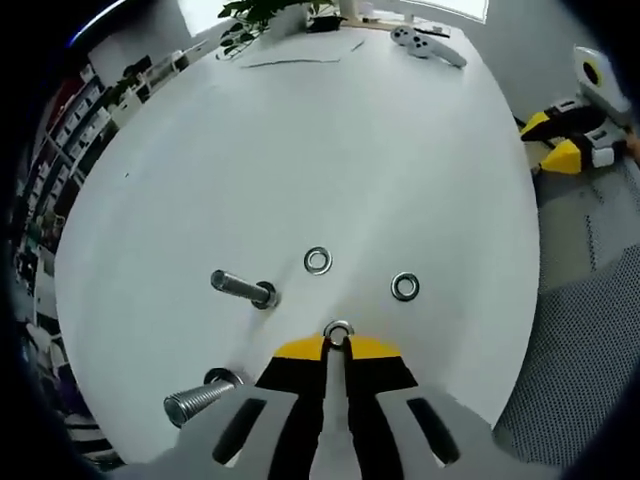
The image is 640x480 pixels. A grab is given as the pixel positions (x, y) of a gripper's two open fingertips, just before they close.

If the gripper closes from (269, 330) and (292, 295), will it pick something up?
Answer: No

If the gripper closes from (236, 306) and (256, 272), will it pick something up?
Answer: Yes

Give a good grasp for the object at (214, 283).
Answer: [[244, 314], [251, 267]]

